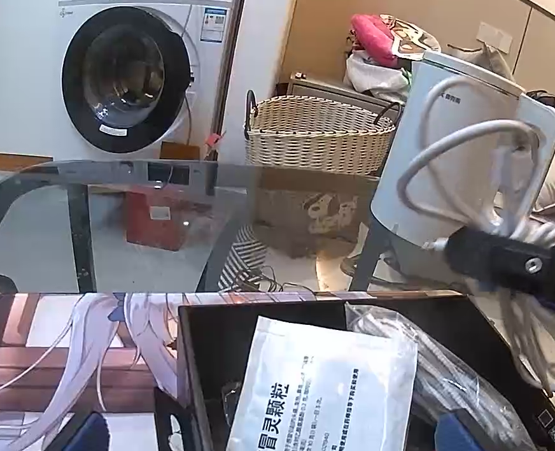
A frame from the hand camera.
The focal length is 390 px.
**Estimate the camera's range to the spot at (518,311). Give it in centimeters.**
14 cm

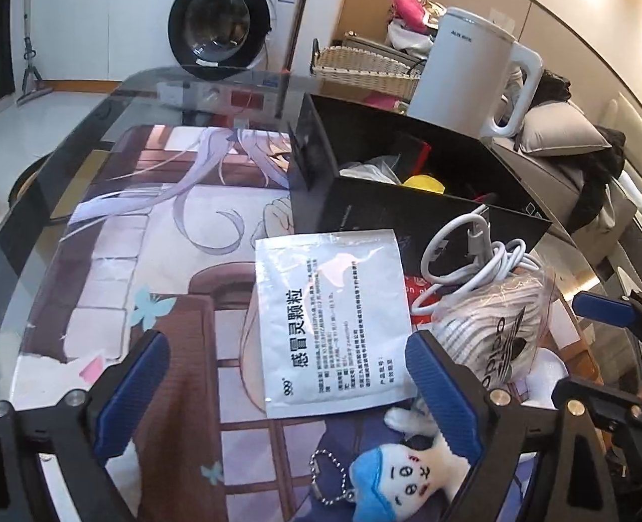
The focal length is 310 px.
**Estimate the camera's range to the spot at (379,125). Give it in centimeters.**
23 cm

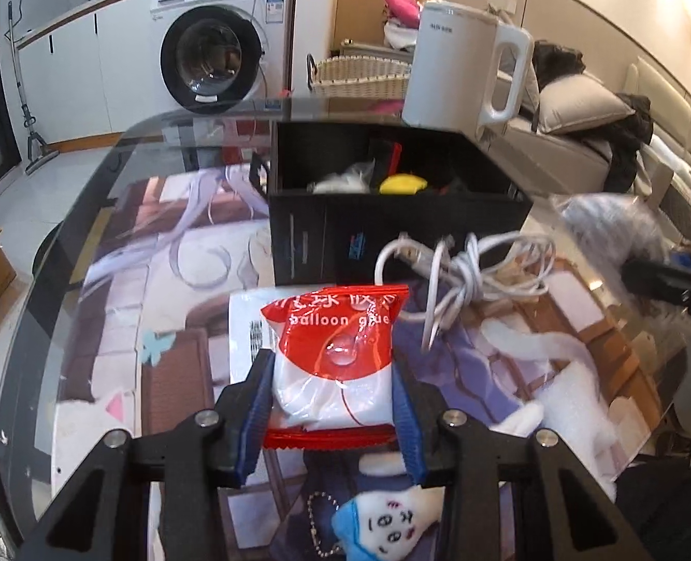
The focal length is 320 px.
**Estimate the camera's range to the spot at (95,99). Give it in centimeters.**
109 cm

